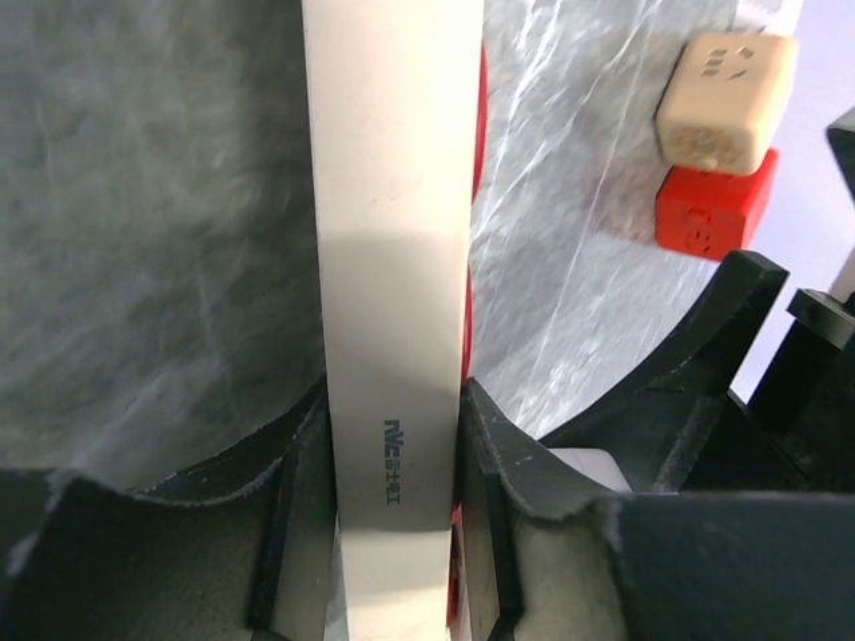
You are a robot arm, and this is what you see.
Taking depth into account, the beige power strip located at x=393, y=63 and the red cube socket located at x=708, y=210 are 33.2 centimeters apart.
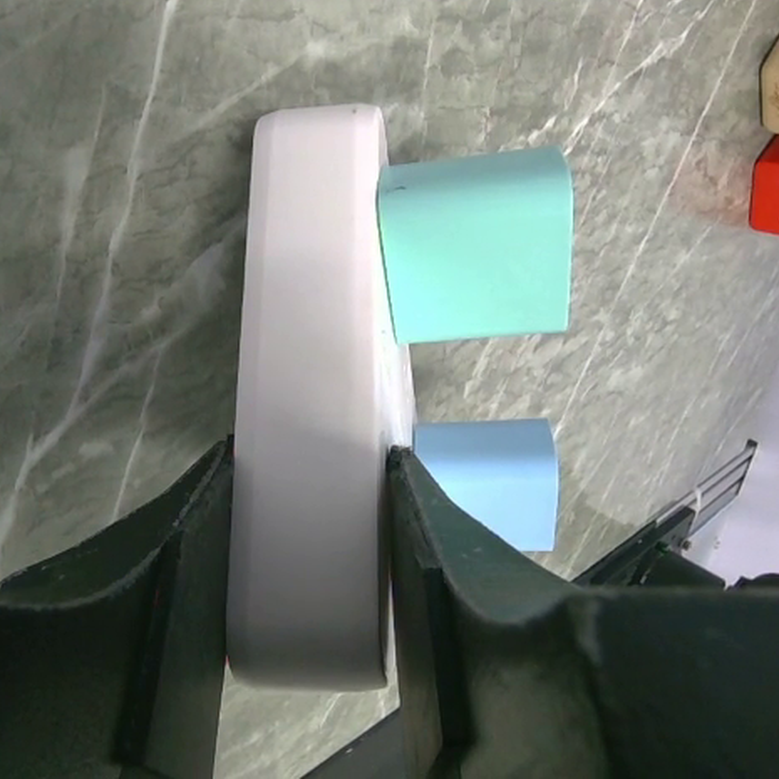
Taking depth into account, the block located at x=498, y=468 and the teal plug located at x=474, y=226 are 8.1 centimeters apart.
